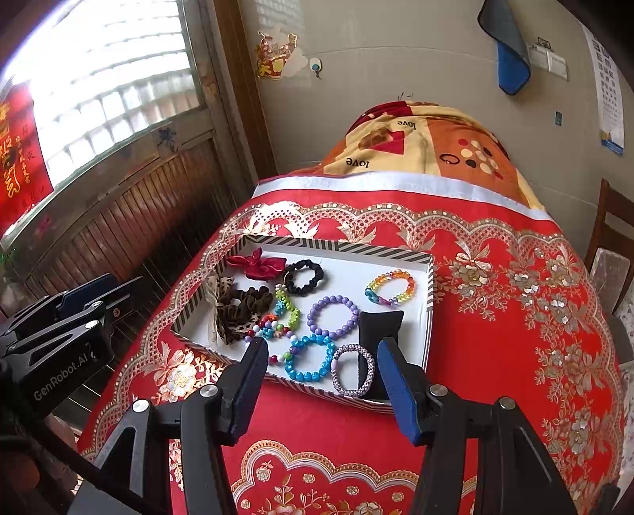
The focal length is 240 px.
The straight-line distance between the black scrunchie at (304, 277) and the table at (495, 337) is 29.7 cm.
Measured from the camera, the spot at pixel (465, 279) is 33.3 cm away.
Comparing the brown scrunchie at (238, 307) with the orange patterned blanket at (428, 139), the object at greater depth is the orange patterned blanket.
